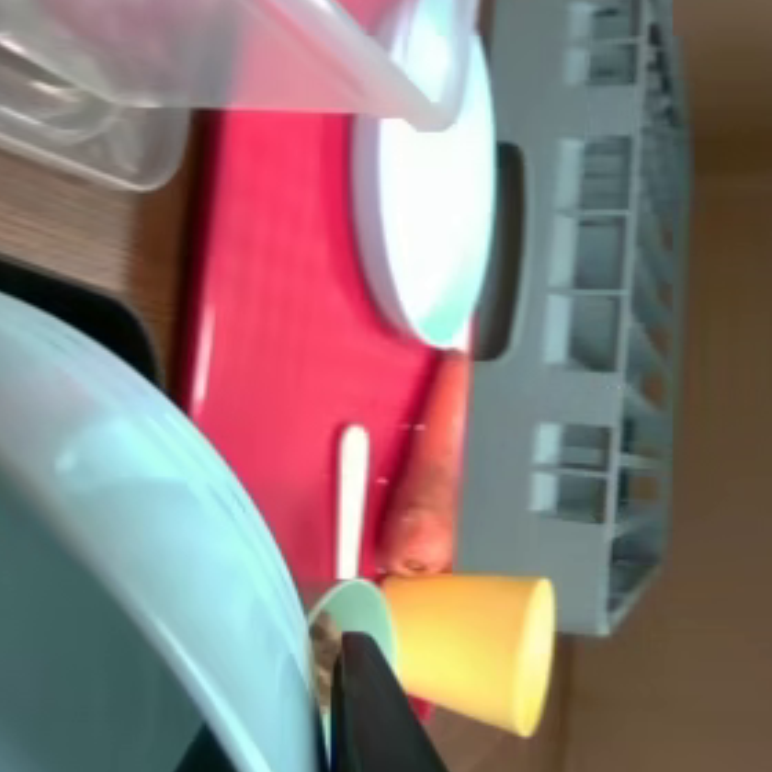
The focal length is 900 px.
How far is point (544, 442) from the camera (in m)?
0.569
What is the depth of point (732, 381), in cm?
101.3
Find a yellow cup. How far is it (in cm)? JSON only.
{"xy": [470, 618], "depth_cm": 42.9}
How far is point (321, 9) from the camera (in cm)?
15.1
